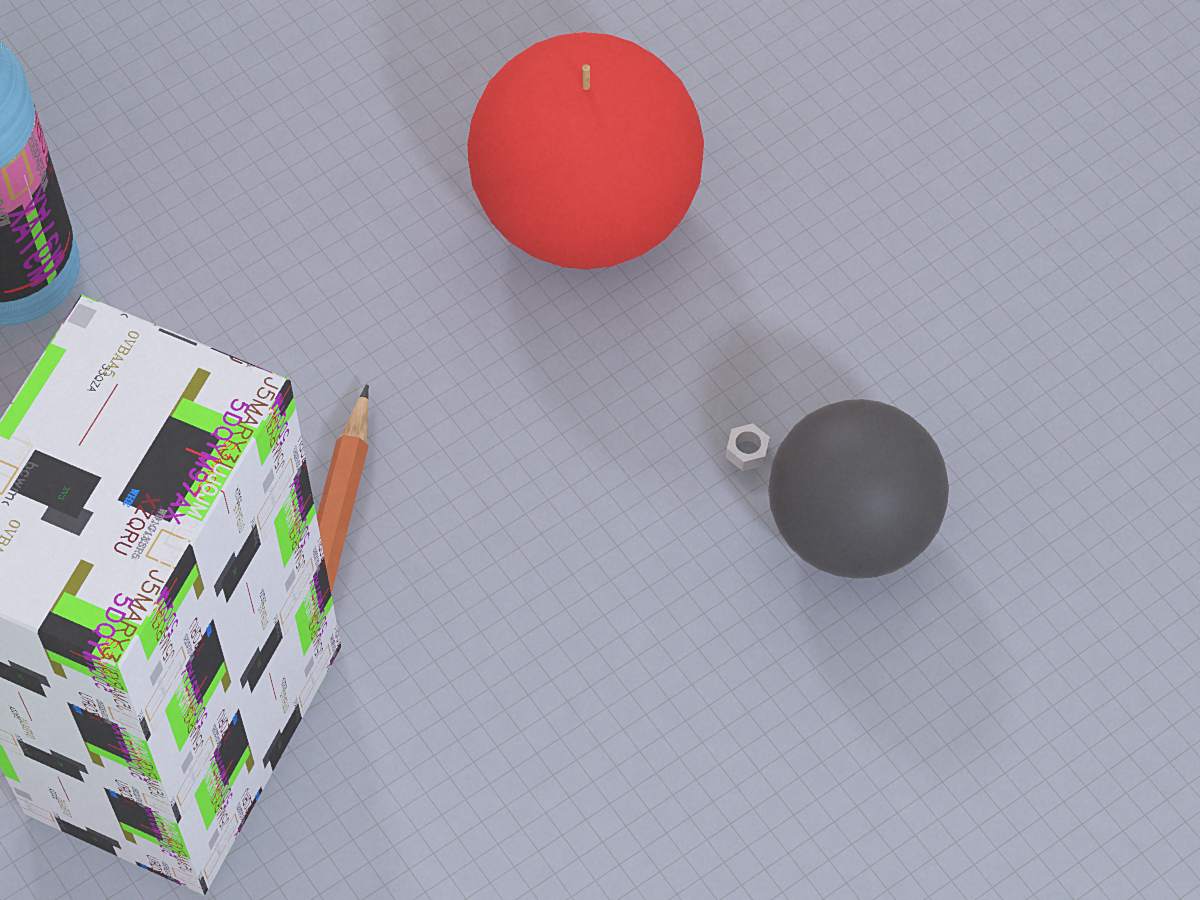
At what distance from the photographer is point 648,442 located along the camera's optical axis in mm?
882

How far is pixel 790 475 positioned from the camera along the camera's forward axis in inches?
32.51

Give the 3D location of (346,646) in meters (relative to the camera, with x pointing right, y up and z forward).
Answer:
(-0.081, -0.062, 0.846)

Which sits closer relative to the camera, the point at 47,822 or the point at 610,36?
the point at 47,822

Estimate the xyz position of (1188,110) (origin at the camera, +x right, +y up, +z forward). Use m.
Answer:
(0.209, 0.121, 0.948)

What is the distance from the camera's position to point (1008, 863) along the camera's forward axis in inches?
32.03

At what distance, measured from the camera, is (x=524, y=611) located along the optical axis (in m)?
0.85

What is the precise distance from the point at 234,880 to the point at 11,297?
21.5 centimetres

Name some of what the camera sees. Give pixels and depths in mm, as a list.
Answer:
- box [154, 591]: 666 mm
- ball [858, 489]: 814 mm

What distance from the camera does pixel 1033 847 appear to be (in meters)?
0.82

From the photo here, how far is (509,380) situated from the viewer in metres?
0.89

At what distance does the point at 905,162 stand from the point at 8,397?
0.32 metres

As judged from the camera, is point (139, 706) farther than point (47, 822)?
No

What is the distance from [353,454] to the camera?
86.8 cm

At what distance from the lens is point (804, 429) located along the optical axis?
0.83 meters

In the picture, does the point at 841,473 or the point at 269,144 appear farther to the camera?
the point at 269,144

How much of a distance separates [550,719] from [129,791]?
0.483 feet

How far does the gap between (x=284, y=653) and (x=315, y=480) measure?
0.10 meters
